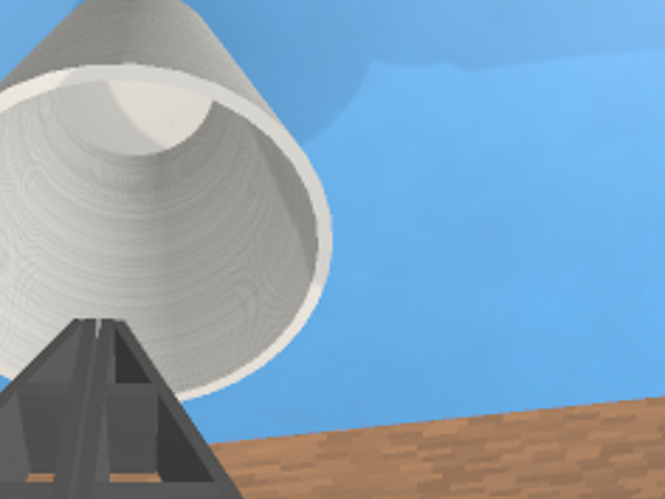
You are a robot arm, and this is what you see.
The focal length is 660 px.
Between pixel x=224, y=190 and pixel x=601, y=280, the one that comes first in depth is pixel x=224, y=190.
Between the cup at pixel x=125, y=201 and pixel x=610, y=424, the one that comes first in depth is the cup at pixel x=125, y=201.
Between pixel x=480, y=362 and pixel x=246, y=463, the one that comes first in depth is pixel x=480, y=362.
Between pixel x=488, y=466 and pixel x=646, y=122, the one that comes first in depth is pixel x=646, y=122.
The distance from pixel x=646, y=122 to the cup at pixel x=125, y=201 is 19.7 centimeters.
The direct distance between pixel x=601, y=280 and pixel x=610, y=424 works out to 125.4 centimeters.
